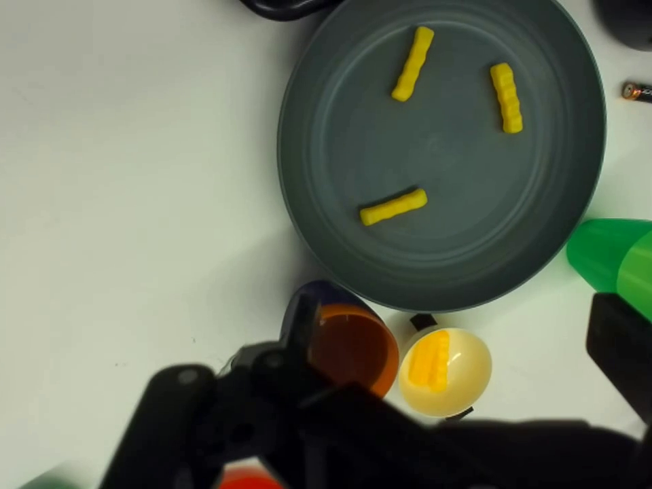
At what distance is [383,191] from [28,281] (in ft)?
0.872

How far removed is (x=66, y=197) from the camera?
14.12 inches

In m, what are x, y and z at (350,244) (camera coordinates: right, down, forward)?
(0.020, 0.000, 0.387)

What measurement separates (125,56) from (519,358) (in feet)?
1.345

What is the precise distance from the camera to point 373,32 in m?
0.341

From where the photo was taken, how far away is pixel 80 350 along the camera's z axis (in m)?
0.390

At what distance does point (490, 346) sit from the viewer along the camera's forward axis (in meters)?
0.451

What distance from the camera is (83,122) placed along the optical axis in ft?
1.139

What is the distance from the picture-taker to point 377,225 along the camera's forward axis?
0.392 m

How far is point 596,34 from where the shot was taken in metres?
0.385

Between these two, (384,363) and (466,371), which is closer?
(384,363)

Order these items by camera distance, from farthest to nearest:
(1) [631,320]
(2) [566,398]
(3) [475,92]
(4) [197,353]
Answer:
(2) [566,398] > (4) [197,353] > (3) [475,92] > (1) [631,320]

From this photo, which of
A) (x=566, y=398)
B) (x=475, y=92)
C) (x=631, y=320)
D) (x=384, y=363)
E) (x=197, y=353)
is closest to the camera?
(x=631, y=320)

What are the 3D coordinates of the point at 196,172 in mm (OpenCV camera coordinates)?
(-93, -52, 367)

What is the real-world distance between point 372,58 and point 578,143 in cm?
17.9

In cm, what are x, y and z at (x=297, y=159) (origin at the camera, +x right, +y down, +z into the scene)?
(-2.0, -5.9, 34.9)

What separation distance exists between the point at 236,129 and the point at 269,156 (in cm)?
3.0

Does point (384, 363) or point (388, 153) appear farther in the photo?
point (388, 153)

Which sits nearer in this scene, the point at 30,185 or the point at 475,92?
the point at 30,185

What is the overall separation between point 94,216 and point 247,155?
0.116 metres

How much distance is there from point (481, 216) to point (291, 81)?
191 millimetres

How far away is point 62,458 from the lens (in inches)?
16.24

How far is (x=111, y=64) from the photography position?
340 millimetres
